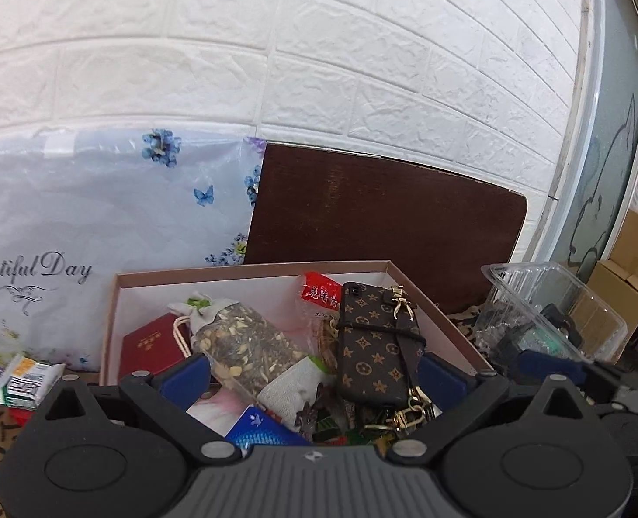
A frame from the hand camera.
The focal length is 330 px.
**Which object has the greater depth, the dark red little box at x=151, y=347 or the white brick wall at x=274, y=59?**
white brick wall

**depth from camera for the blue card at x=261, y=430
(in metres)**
0.168

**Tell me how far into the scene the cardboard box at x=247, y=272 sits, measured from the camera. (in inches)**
12.3

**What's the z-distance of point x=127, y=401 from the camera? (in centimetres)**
7.5

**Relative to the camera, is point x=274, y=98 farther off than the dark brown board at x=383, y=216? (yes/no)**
No.

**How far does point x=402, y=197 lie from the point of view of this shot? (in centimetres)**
37.1

